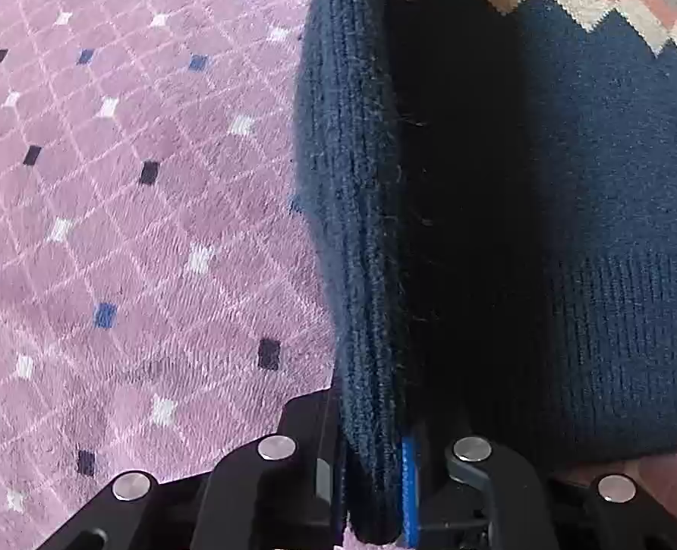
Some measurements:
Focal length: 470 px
the point at column 271, row 465 observed depth: 3 in
the point at column 449, row 48 camera distance: 7 in
real distance the point at column 544, row 177 to the point at column 271, row 465: 5 in
dist the point at column 15, row 352 to the point at column 449, row 48: 8 in
the point at column 544, row 177 camera range: 6 in
farther from camera (the point at column 15, row 352 vs the point at column 317, row 543): the point at column 15, row 352
farther object (the point at column 87, row 356 | the point at column 174, row 60): the point at column 174, row 60
